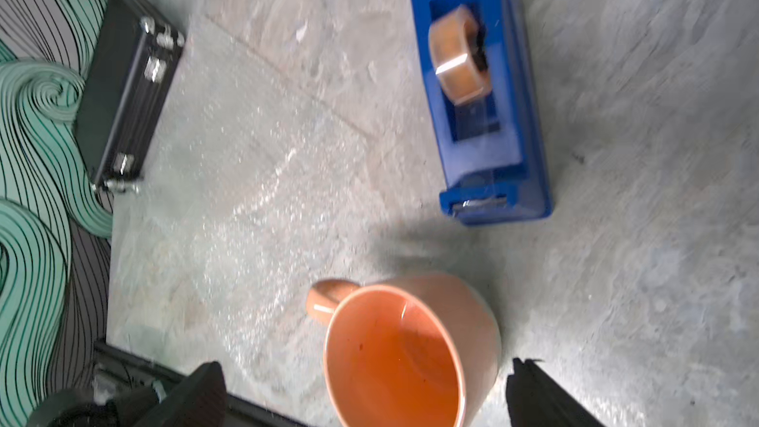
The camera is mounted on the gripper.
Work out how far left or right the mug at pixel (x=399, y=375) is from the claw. Right 1.2 inches
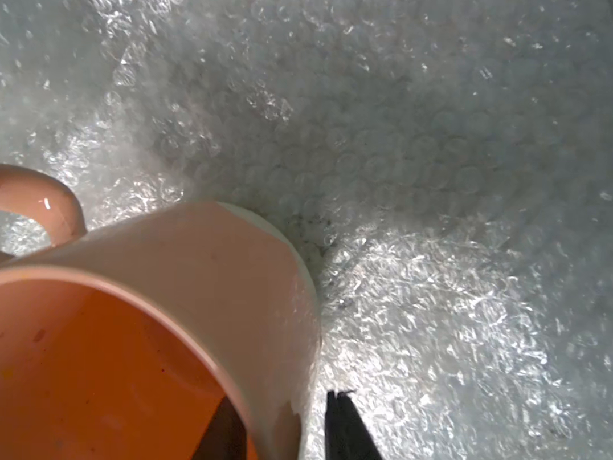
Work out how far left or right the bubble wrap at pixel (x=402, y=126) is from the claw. Right 1.9 inches
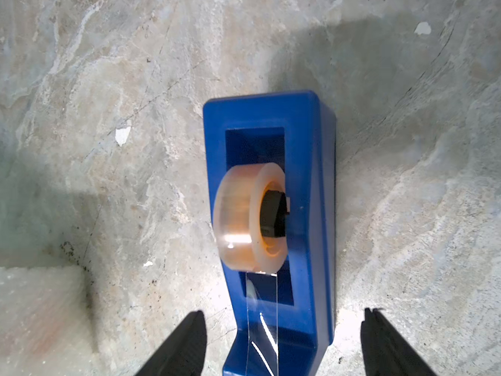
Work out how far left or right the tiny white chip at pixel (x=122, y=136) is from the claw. Left 5.6 inches
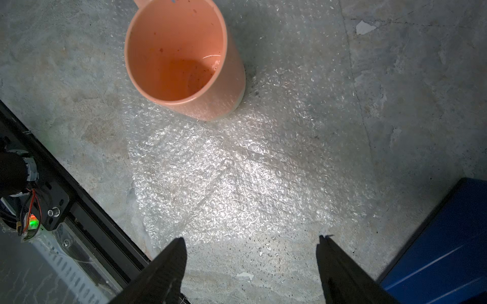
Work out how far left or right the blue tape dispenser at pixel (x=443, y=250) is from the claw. Right 6.9 inches
